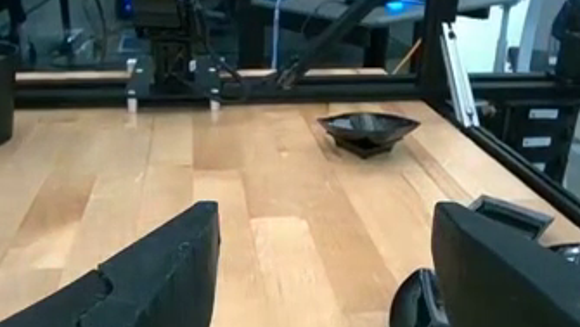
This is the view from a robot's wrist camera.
<question>Tell me the distance from the camera to the spot at pixel [414, 326].
A) 23.4 cm
B) 33.7 cm</question>
<answer>B</answer>
<question>depth from camera for the spot at pixel [104, 44]
A) 321.0 cm
B) 453.0 cm
C) 227.5 cm
D) 639.3 cm</question>
<answer>A</answer>
<question>farther from camera: the spot at pixel [291, 104] than the spot at pixel [9, 246]?
A) Yes
B) No</question>
<answer>A</answer>
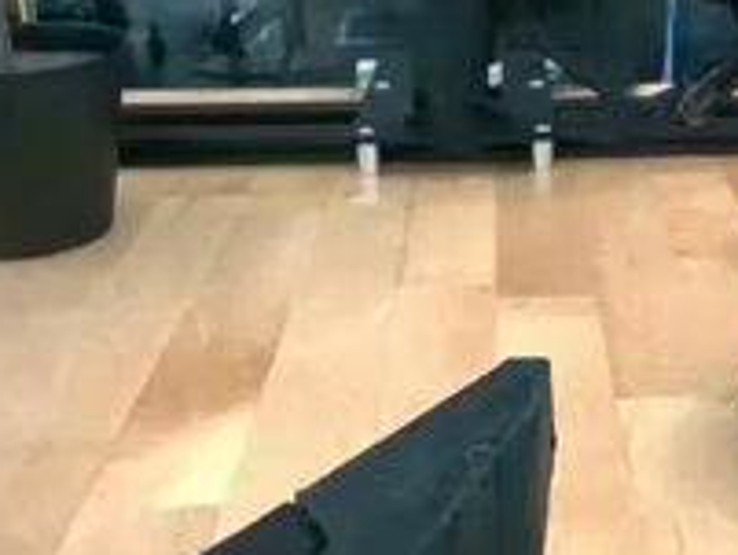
<question>Tell me the distance from the camera to the spot at pixel [670, 86].
A) 51.9 cm
B) 76.9 cm
C) 114.1 cm
D) 169.4 cm</question>
<answer>B</answer>
<question>depth from camera for the spot at pixel [20, 284]
A) 110.3 cm
B) 64.0 cm</question>
<answer>B</answer>
<question>farther from camera: the spot at pixel [89, 512] than the spot at pixel [89, 226]?
A) Yes
B) No</question>
<answer>B</answer>
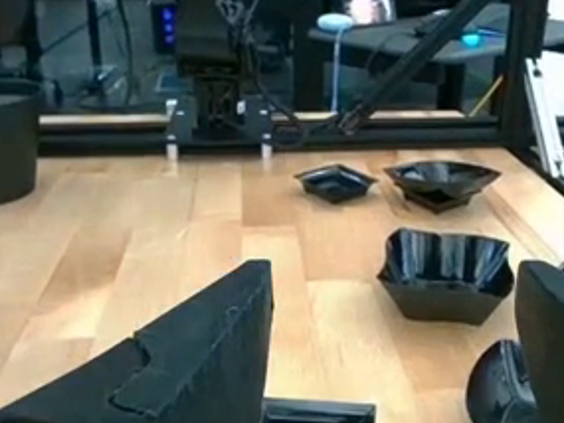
<question>Tell me the distance from the camera to the spot at pixel [192, 188].
A) 36.4 cm
B) 67.6 cm</question>
<answer>B</answer>
<question>depth from camera for the spot at pixel [398, 109]
A) 242.6 cm
B) 398.9 cm
C) 147.6 cm
D) 89.8 cm</question>
<answer>D</answer>
<question>farther from camera: the spot at pixel [521, 305] than the spot at pixel [76, 388]?
A) Yes
B) No</question>
<answer>A</answer>
